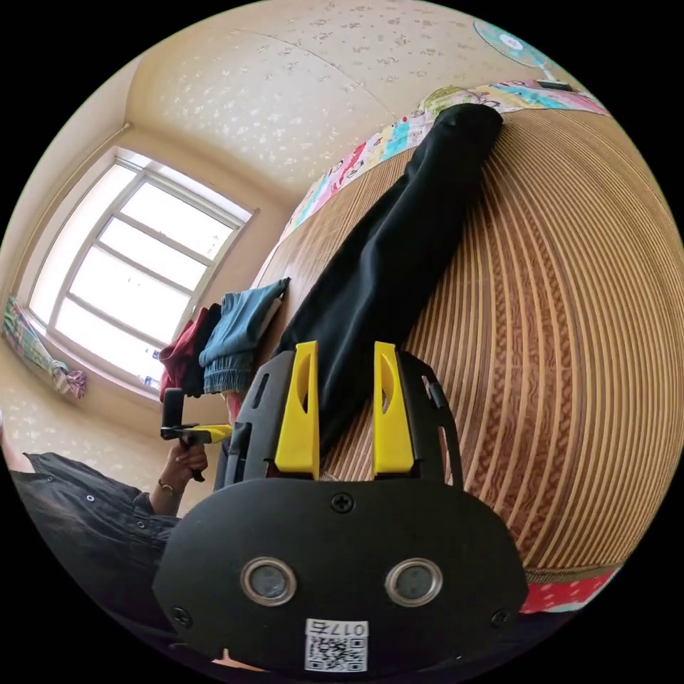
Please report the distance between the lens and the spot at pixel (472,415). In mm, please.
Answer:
About 111 millimeters.
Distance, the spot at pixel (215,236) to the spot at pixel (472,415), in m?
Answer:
roughly 2.119 meters
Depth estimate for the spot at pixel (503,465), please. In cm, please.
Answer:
I'd estimate 8.3 centimeters.
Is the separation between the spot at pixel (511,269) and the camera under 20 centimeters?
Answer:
Yes
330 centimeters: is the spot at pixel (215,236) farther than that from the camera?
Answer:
No
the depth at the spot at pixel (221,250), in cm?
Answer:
Somewhere near 143.4 centimeters.
